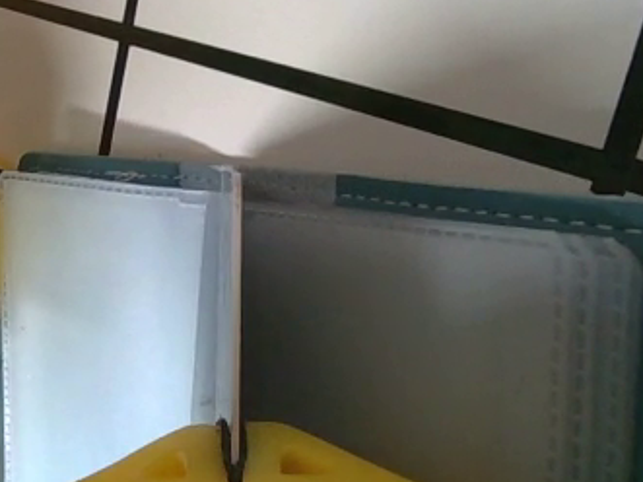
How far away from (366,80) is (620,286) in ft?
0.164

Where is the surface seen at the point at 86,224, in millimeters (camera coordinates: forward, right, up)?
(138, -43, 3)

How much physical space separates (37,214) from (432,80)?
0.263ft

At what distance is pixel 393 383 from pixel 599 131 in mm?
40

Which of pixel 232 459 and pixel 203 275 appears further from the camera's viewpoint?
pixel 203 275

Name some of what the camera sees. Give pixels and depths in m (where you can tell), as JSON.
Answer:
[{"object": "thin pale credit card", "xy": [234, 300]}, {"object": "card holder", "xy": [474, 354], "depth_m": 0.094}]

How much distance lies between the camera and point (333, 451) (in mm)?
84

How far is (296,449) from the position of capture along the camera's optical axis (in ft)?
0.275

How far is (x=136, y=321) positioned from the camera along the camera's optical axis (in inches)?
5.28

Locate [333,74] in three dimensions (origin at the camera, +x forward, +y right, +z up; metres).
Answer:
(0.120, 0.002, 0.026)

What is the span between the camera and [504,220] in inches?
3.74

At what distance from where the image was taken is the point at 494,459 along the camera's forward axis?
93 mm

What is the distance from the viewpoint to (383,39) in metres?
0.114

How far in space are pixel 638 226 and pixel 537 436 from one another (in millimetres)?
25

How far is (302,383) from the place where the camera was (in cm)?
11.0

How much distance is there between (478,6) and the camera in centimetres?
10.5

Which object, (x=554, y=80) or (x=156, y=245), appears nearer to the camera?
(x=554, y=80)

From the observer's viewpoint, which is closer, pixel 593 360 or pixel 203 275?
pixel 593 360
